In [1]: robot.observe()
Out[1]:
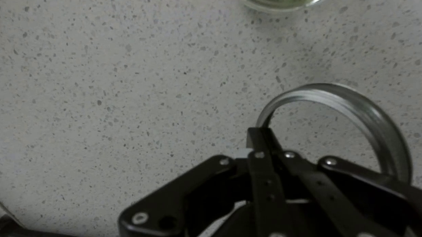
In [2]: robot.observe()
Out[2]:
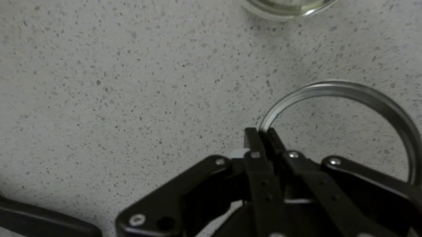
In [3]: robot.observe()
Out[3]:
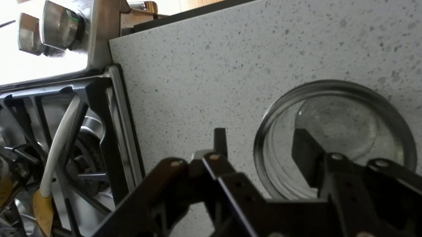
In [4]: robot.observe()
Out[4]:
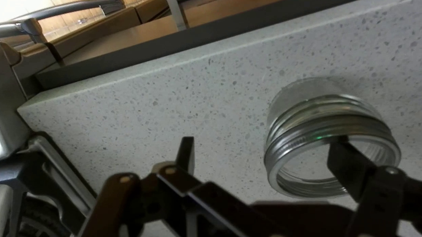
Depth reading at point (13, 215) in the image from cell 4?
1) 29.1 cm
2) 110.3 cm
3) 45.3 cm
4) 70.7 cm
1
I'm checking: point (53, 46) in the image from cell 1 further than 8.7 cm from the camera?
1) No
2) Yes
2
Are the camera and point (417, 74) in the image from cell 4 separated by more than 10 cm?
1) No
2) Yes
2
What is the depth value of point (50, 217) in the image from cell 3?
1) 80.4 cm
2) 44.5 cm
2
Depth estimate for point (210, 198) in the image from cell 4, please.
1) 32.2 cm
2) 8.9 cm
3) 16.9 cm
2
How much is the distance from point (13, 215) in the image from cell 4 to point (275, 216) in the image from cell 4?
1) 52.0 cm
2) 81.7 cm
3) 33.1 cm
3
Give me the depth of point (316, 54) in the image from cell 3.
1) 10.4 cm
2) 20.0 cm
2
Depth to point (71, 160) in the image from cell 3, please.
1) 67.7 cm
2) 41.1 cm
2
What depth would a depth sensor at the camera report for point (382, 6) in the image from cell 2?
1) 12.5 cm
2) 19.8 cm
2
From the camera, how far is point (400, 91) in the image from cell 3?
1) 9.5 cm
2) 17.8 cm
2
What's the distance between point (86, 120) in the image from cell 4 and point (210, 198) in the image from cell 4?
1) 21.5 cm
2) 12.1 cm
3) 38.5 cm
1
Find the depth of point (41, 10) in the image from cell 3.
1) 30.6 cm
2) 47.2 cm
1
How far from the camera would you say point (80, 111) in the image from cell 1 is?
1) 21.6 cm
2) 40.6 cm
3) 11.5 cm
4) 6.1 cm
1
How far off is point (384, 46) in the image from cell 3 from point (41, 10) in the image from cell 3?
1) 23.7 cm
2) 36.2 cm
2
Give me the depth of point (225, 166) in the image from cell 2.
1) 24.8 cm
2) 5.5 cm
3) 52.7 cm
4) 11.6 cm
4
